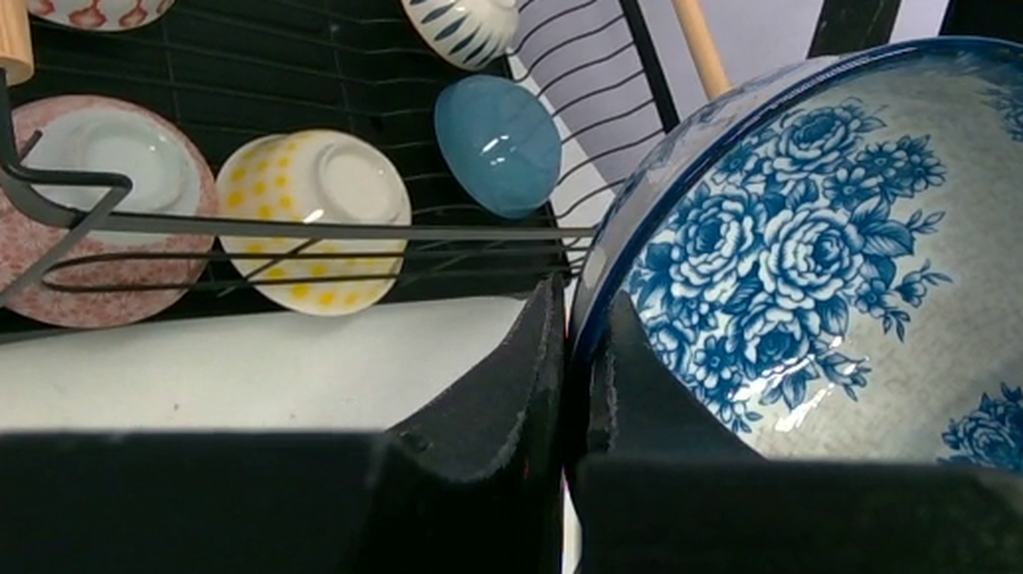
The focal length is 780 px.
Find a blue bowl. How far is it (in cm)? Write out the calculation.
Location: (495, 131)
Endpoints: (456, 84), (545, 203)
Apparent size = √((545 − 456)² + (203 − 84)²) = 149 px
Actual size ≈ 11.1 cm
Distance = focal length × actual size ÷ apparent size = 780 × 11.1 ÷ 149 = 58.1 cm
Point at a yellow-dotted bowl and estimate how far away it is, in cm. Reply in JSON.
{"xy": [305, 177], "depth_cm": 42.6}
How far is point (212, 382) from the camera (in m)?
0.449
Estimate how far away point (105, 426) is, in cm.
40.0
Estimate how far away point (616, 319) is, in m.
0.121
